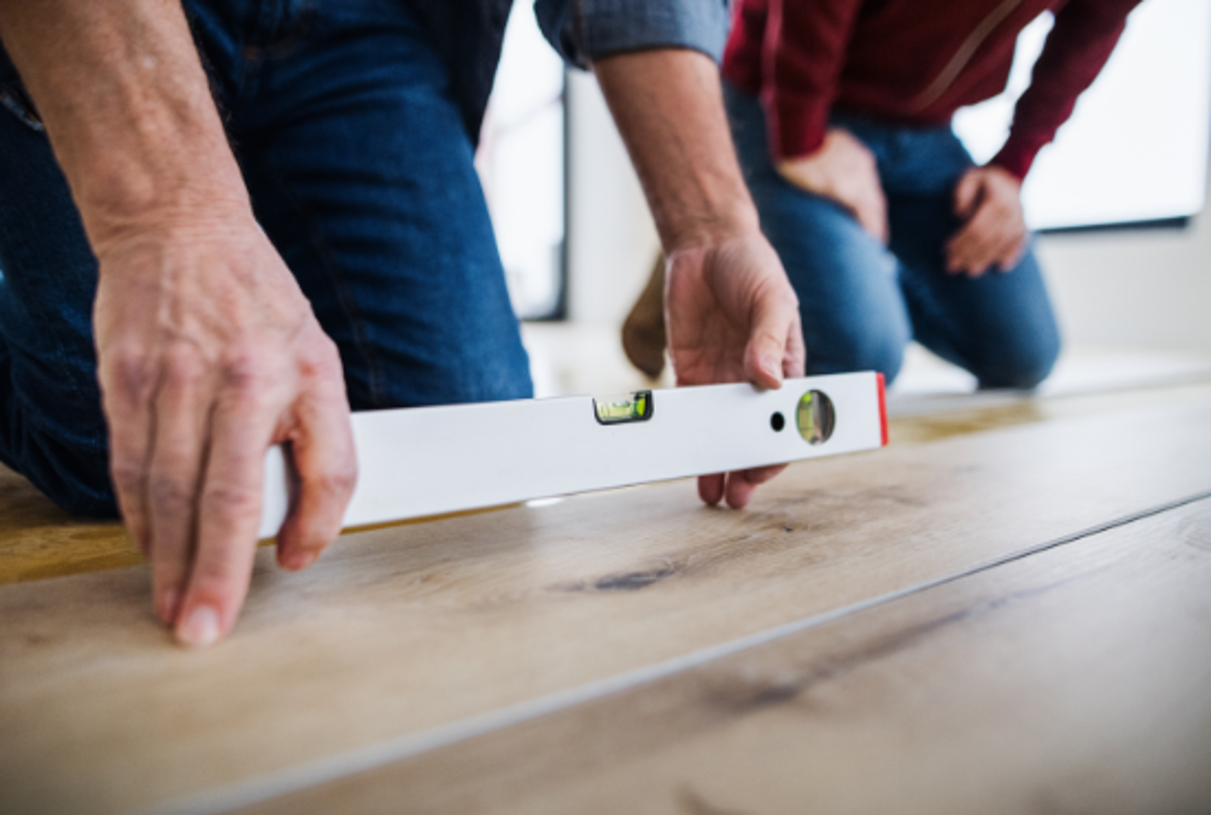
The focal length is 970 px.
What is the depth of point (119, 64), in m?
0.489
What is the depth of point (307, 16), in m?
0.778
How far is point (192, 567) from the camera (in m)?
0.460
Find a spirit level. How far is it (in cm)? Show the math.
Position in the image: (586, 443)
Edge pixels: (269, 483), (881, 408)
Apparent size = √((881 − 269)² + (483 − 408)²) = 617 px
Physical size ≈ 36.0 cm
Distance from the camera = focal length × physical size / apparent size = 970 × 36.0 / 617 = 56.6 cm
